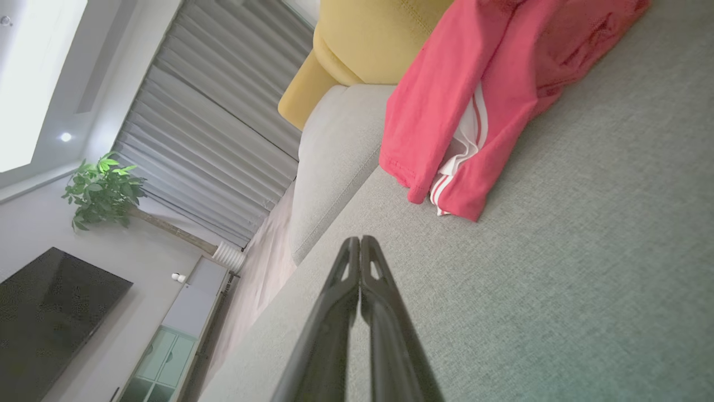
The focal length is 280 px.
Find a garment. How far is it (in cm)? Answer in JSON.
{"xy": [474, 95], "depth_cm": 21.1}
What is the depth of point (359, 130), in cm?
73.9
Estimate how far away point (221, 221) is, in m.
4.09
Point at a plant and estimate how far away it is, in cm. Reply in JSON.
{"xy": [101, 190], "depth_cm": 281.3}
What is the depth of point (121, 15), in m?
2.58
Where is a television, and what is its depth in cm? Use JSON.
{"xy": [51, 312], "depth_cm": 195.7}
